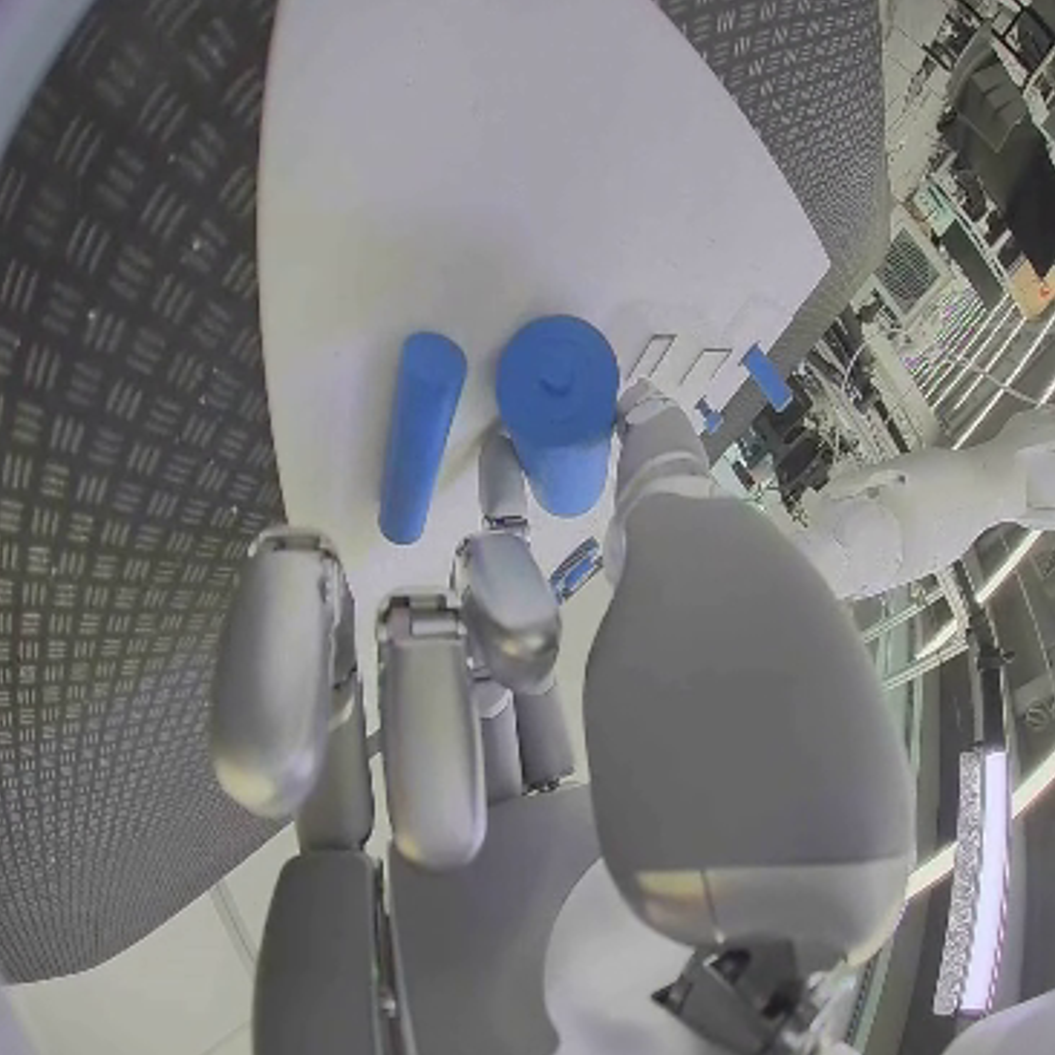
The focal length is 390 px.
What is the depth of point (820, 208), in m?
0.180
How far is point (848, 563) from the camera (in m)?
0.332
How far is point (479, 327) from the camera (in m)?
0.089
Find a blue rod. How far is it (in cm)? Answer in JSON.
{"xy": [422, 433], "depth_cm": 8.5}
